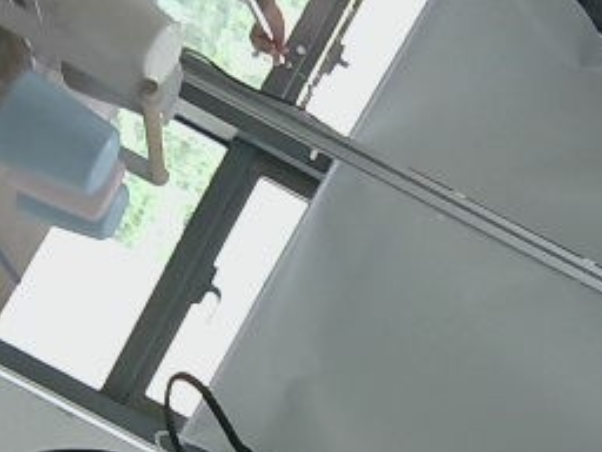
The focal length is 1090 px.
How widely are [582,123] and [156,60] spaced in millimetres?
2499

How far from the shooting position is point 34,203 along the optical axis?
952mm

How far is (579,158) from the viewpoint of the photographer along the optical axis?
10.311 ft

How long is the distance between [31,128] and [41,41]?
0.07 meters

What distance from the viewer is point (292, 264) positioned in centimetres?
289.8

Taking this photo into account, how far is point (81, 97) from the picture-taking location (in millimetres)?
939

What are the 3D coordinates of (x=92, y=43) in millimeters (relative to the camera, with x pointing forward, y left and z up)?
(841, 159, 139)

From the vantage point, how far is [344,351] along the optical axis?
9.282 ft

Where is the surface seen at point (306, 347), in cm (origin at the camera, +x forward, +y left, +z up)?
(283.3, -1.5, -31.5)

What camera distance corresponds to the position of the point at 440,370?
111.27 inches

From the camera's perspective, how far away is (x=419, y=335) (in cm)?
284.7

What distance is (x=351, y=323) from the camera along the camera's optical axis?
2851 millimetres

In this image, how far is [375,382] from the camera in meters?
2.81

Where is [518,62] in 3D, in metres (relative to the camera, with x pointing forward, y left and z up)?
(3.198, -0.632, 0.474)
